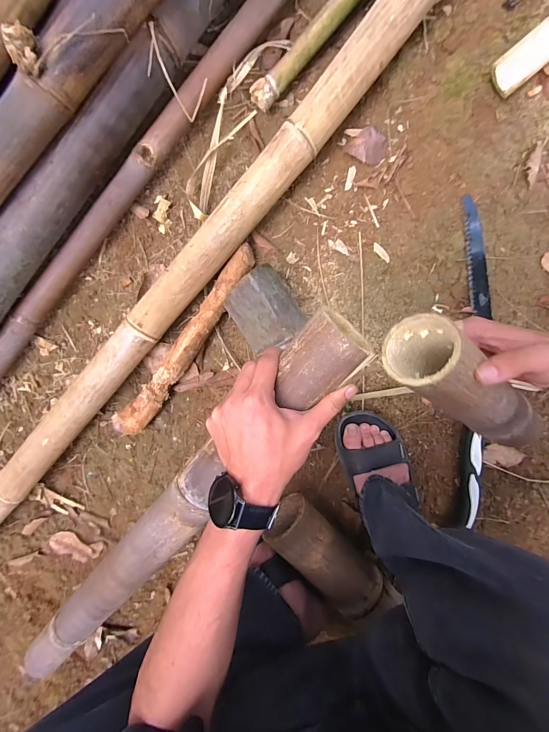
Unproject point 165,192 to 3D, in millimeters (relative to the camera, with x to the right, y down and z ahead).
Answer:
(-189, -301, 583)

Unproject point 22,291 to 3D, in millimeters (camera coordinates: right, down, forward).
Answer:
(-414, -121, 550)

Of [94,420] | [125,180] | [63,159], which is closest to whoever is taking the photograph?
[63,159]

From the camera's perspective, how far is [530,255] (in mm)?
564

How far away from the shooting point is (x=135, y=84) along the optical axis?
0.462 metres

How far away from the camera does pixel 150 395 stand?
1.889 feet

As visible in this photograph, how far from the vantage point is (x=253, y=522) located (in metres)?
0.289

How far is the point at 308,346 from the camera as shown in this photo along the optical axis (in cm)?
29.4

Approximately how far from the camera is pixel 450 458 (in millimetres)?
606

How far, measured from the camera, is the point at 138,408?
583mm

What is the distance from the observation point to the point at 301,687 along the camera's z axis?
0.414m

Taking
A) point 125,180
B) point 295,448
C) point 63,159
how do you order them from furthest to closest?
point 125,180 > point 63,159 > point 295,448

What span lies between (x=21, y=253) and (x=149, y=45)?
341 mm

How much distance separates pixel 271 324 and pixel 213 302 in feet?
0.380

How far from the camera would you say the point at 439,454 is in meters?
0.606

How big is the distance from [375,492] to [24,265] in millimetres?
628

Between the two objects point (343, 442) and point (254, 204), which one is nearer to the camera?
point (254, 204)

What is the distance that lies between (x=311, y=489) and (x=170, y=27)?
0.724m

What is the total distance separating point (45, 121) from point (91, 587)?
65.4cm

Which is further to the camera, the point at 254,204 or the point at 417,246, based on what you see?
the point at 417,246

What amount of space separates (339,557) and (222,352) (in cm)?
39.4

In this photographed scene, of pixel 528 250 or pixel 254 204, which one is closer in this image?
pixel 254 204

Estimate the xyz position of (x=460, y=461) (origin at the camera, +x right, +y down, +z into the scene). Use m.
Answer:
(0.333, 0.171, 0.599)
